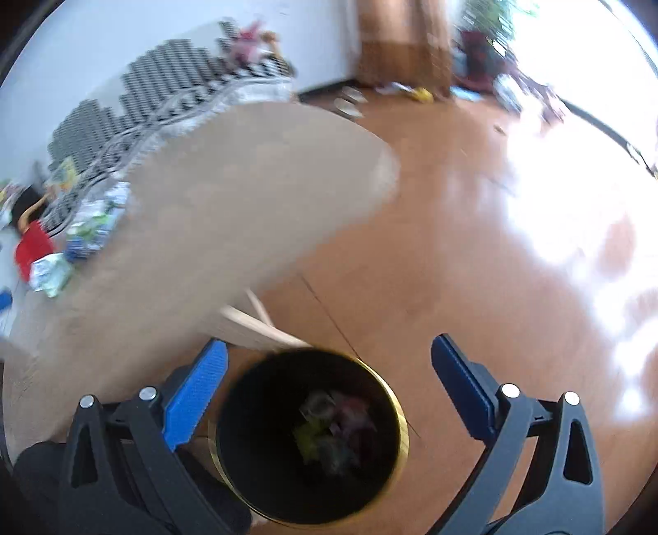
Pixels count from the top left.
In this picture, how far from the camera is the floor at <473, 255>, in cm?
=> Maybe 65.5 cm.
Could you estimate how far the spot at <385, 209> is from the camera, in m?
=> It's about 0.819 m away.
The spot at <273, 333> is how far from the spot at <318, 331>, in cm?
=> I get 26.4 cm.
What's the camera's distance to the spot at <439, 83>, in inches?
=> About 51.4 in.
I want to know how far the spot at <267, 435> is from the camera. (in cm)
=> About 37.8 cm.
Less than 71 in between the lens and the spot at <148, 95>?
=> yes
